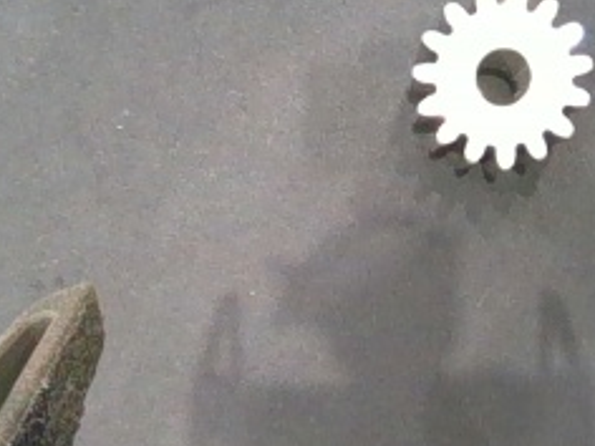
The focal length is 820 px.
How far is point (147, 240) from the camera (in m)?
0.267
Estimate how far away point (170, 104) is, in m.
0.261
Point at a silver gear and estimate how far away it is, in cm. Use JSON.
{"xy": [513, 28], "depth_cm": 22.7}
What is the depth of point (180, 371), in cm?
27.2
